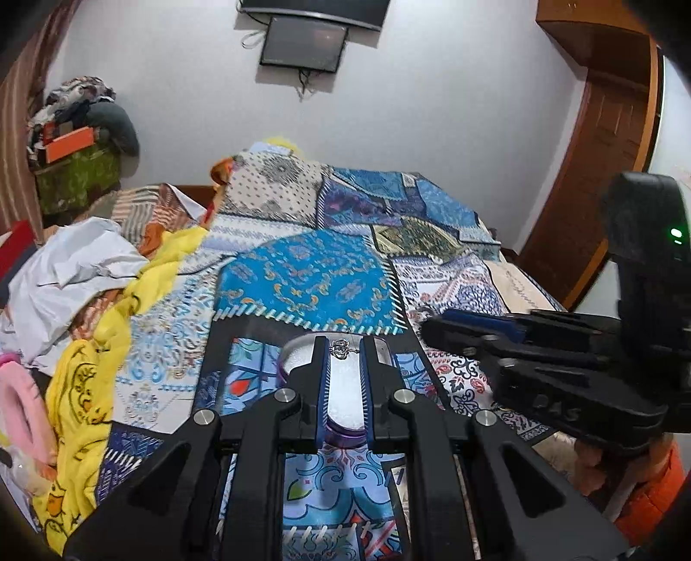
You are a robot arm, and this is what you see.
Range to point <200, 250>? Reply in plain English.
Depth: 17.1 inches.

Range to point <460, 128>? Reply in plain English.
Depth: 53.3 inches.

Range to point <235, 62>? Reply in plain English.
Depth: 36.5 inches.

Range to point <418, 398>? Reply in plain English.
Depth: 3.0 inches.

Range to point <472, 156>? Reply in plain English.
Depth: 58.7 inches.

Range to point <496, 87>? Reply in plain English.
Depth: 46.2 inches.

